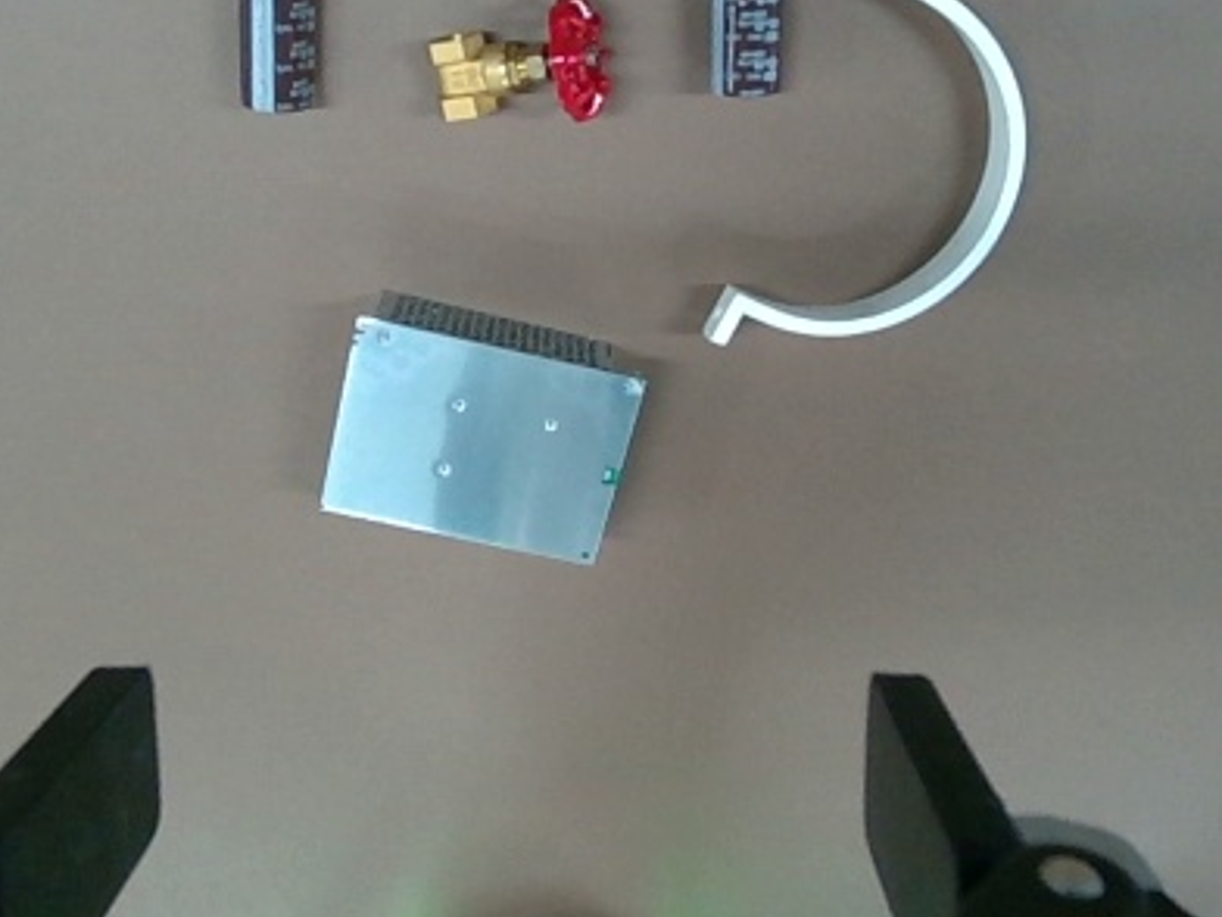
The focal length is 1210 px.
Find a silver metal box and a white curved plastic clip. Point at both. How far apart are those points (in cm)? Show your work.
Silver metal box: pixel (484, 425), depth ≈ 54.1 cm
White curved plastic clip: pixel (989, 213), depth ≈ 53.0 cm
Difference in the image plane ≈ 24.1 cm
Depth difference = 54.1 − 53.0 = 1.1 cm
Straight-line distance = √(difference in the image plane² + depth difference²) = √(24.1² + 1.1²) = 24.1 cm
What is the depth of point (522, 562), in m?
0.606
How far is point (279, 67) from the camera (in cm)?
50.0
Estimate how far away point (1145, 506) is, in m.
0.604
